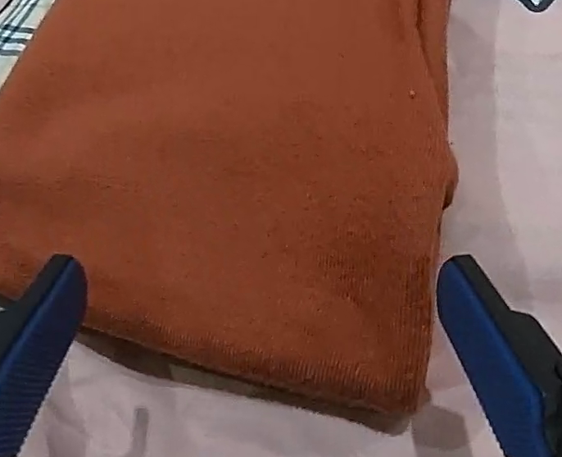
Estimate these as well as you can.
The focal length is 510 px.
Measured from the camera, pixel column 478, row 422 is 14.5 centimeters away.
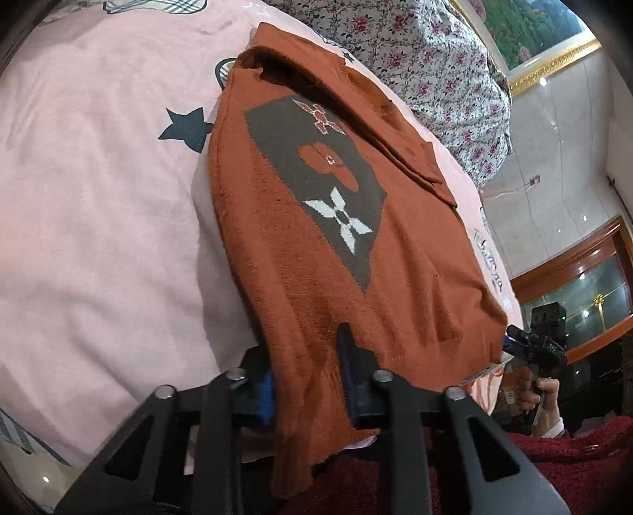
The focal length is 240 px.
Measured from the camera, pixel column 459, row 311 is 24.1 centimeters away.
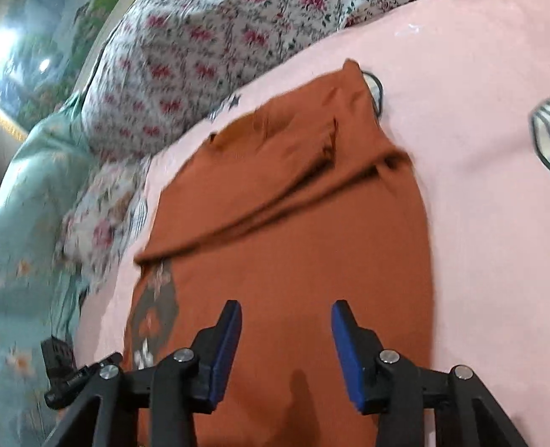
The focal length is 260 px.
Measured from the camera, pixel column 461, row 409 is 4.5 centimeters away.
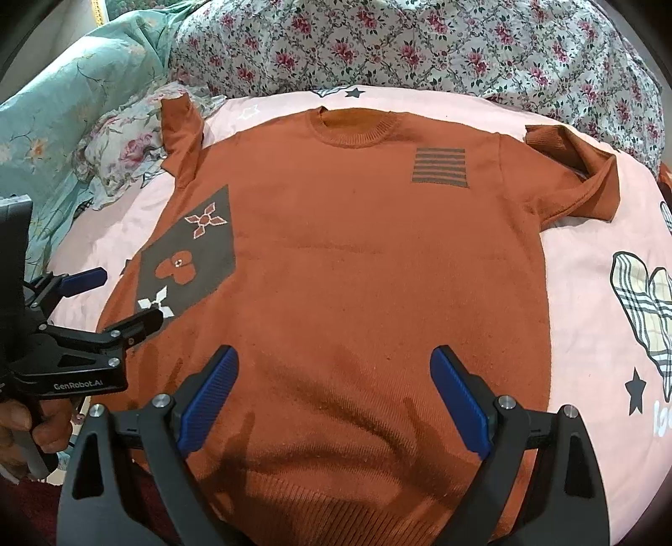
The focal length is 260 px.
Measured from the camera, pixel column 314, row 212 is 28.3 centimeters away.
